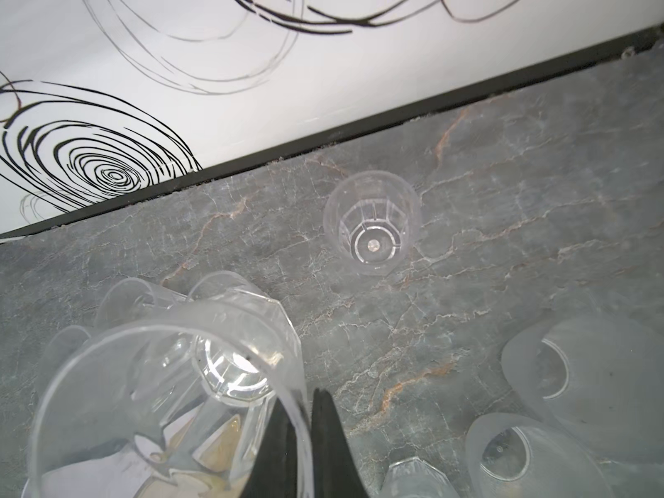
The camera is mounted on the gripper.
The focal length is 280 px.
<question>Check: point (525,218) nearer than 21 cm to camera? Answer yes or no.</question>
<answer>No</answer>
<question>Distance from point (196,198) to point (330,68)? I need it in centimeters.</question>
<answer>About 25.0 cm, straight-line.</answer>
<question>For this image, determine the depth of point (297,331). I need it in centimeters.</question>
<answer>Around 32.4 cm.</answer>
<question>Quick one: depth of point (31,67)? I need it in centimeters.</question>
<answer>Looks like 26.6 cm.</answer>
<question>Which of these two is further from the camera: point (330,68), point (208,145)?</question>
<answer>The farther one is point (208,145).</answer>
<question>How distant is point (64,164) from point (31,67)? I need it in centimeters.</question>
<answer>It comes to 16.9 cm.</answer>
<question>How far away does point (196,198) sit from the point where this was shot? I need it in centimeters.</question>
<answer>I'd say 40.2 cm.</answer>
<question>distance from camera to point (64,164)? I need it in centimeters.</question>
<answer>Around 39.2 cm.</answer>
